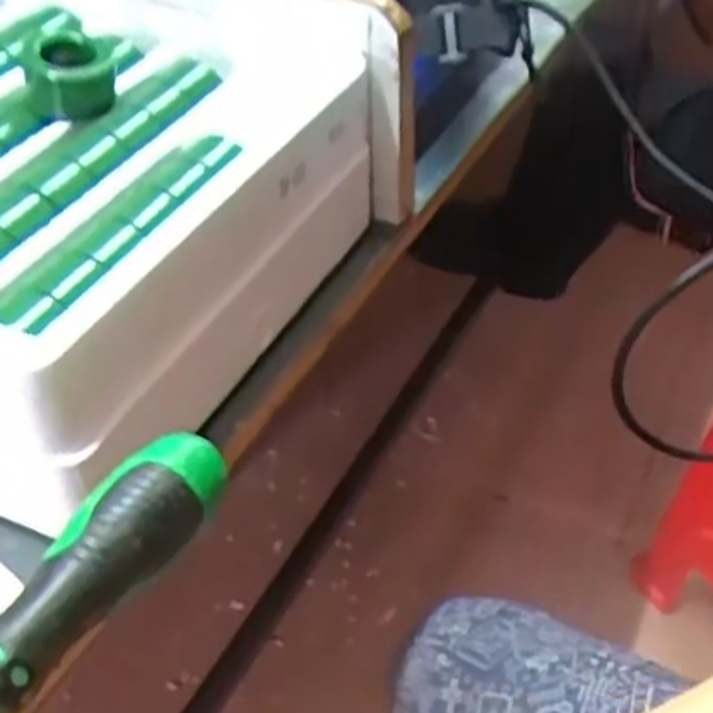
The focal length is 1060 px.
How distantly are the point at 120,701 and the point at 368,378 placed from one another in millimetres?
519

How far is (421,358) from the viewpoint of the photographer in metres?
1.42

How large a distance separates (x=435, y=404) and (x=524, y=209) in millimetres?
296

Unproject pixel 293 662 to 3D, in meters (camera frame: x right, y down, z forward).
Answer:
(-0.070, 0.343, 1.200)

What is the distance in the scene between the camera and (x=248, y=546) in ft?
4.34

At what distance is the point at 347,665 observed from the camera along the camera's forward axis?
1.21 metres

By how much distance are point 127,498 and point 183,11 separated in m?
0.32

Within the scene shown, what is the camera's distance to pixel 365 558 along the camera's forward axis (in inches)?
52.77

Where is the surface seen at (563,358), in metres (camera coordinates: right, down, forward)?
(0.271, 0.002, 1.366)

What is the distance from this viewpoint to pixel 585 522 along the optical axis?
135.2 cm

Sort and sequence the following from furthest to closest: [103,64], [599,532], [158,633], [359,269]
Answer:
[599,532]
[158,633]
[359,269]
[103,64]

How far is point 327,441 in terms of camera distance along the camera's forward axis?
4.862 ft

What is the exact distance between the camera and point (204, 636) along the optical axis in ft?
4.05

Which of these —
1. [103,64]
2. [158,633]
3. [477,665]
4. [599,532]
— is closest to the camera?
[103,64]

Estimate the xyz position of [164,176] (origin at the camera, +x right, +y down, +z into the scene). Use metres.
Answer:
(-0.083, -0.078, 0.466)

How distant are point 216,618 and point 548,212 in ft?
2.07

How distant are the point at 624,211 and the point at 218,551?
2.117 ft

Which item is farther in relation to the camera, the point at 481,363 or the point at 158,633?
the point at 481,363

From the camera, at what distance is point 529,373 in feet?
4.55

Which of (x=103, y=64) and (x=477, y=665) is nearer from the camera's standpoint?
(x=103, y=64)

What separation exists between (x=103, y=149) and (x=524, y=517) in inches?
39.26

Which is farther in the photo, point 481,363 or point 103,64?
point 481,363

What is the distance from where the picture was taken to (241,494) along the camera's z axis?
1.35m
